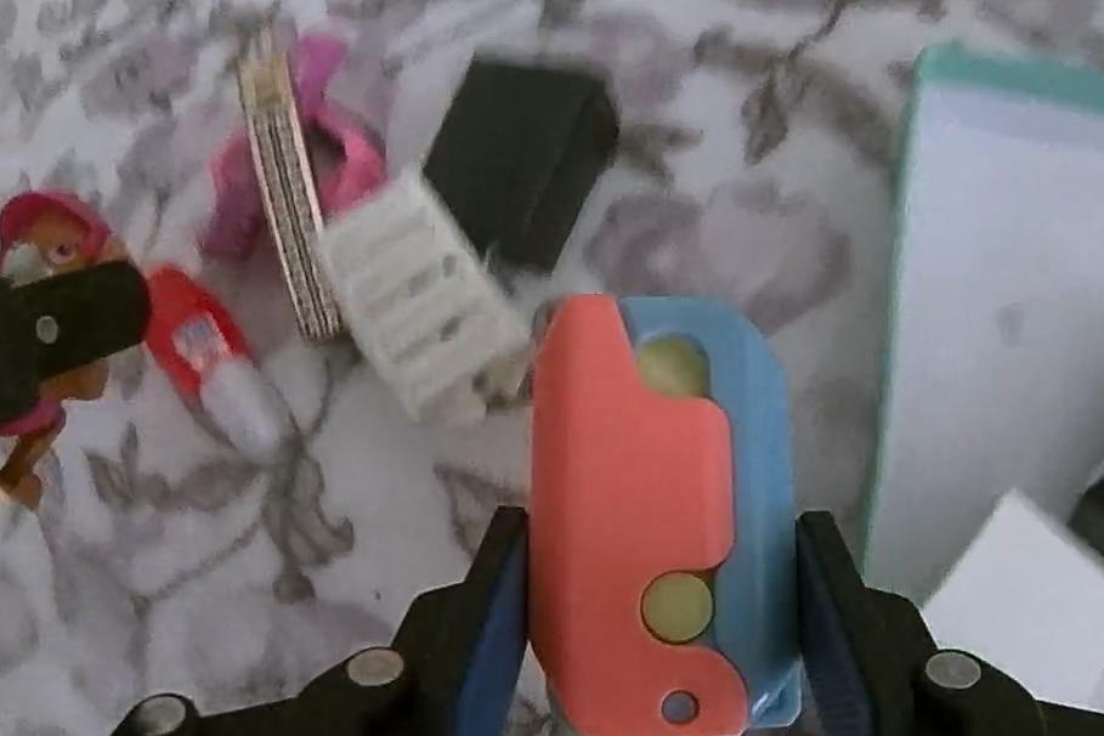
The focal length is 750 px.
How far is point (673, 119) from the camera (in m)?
0.21
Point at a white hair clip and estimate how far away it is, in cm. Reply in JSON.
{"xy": [422, 312], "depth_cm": 14.8}
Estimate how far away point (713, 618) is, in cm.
9.6
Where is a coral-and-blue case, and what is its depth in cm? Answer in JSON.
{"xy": [654, 520], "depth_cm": 10.0}
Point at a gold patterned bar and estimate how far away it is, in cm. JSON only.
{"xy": [288, 203], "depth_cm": 17.9}
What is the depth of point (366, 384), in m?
0.19
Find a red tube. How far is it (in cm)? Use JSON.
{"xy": [209, 356], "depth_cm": 18.0}
